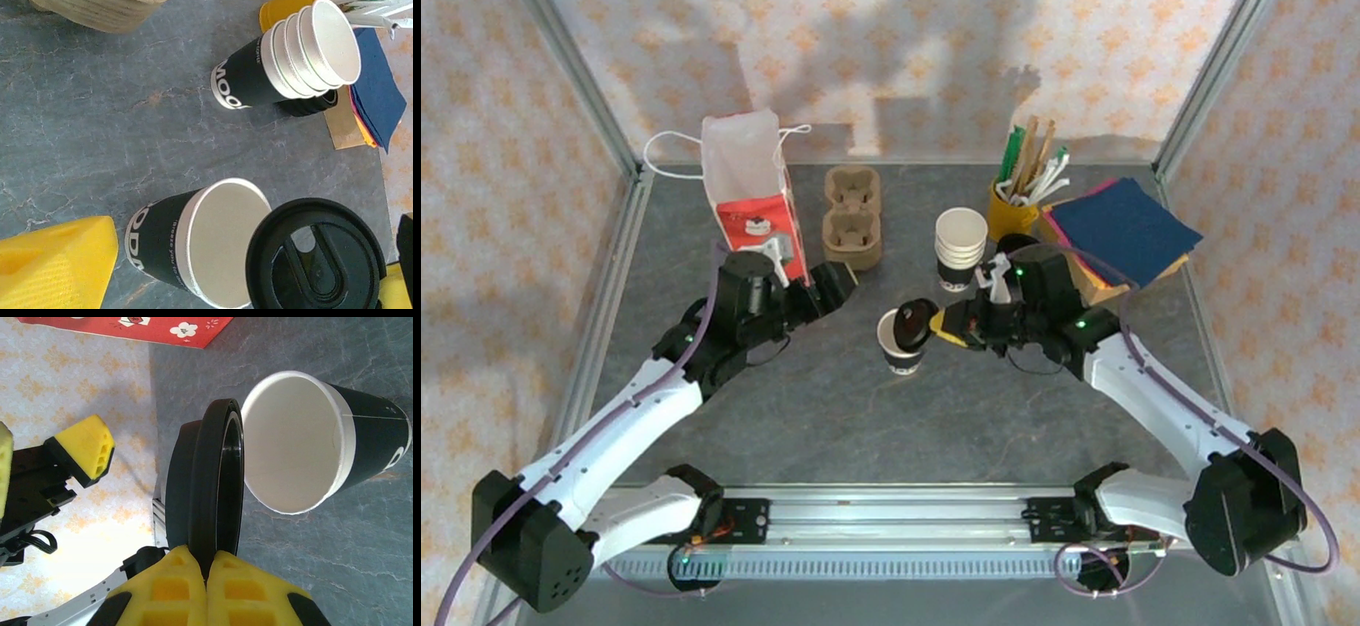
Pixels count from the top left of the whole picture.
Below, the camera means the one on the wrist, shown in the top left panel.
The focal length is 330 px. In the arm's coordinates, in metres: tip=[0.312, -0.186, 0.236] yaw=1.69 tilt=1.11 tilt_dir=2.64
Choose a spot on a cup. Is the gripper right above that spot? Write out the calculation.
Cup: pixel (188, 243)
Going straight down, the gripper lands at: (19, 235)
Offset right in the picture ≈ 0.064 m
Offset up in the picture ≈ -0.005 m
Picture right, in the arm's axes = (cos(yaw), sin(yaw)) = (cos(1.69), sin(1.69)) = (-0.119, 0.993)
Picture up, in the arm's axes = (-sin(yaw), cos(yaw)) = (-0.993, -0.119)
Move = offset right × picture right + offset up × picture up = 0.064 × (-0.119, 0.993) + (-0.005) × (-0.993, -0.119) = (-0.003, 0.064) m
New position = tip + move = (0.312, -0.186) + (-0.003, 0.064) = (0.309, -0.122) m
Length of the move = √((-0.003)² + 0.064²) = 0.064 m
Lined up (within 0.02 m)? 0.064 ≥ 0.02, so no
